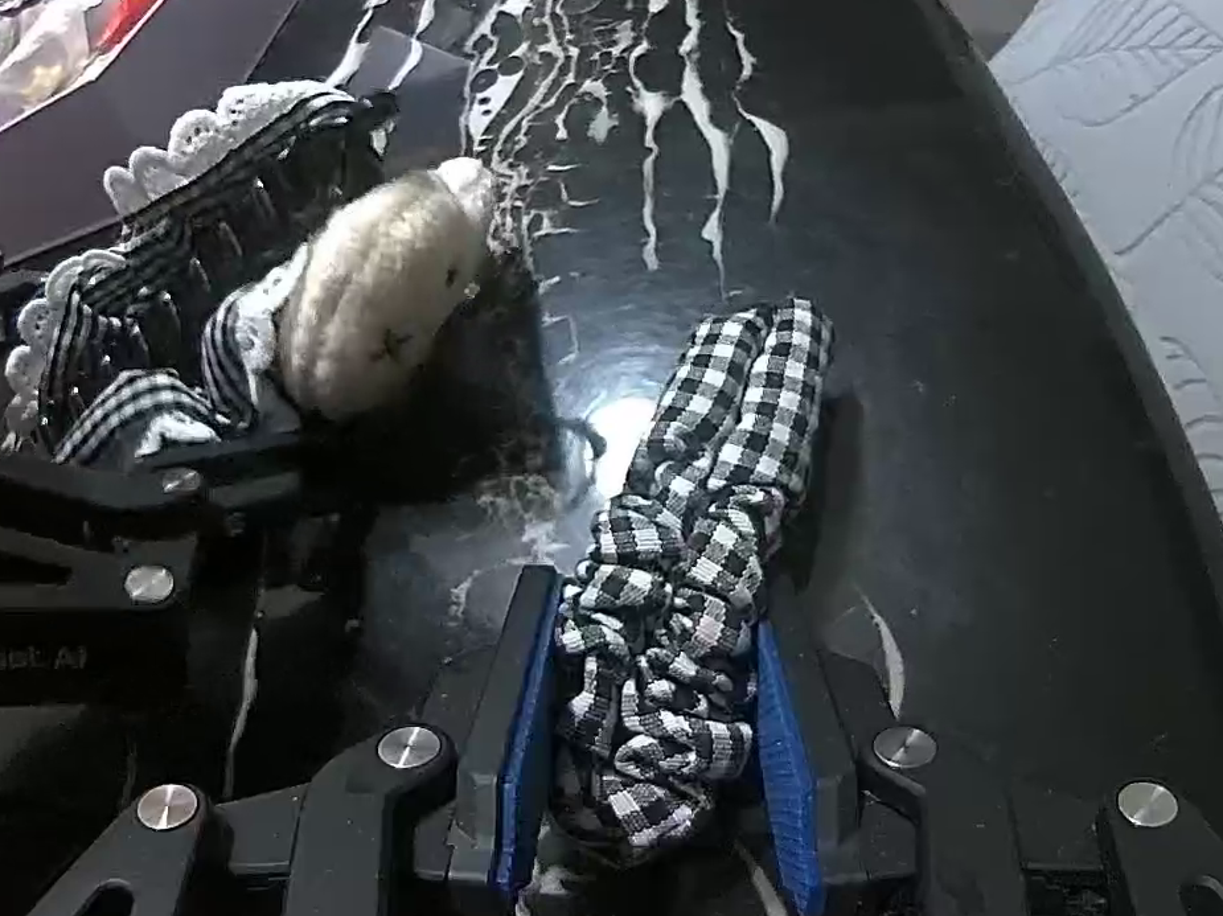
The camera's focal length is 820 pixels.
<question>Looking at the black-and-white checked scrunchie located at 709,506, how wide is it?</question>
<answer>Approximately 2.6 cm.</answer>
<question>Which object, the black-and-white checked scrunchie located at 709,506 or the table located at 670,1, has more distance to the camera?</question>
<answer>The table.</answer>
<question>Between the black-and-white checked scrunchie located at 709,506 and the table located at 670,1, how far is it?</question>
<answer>Approximately 20.1 cm.</answer>
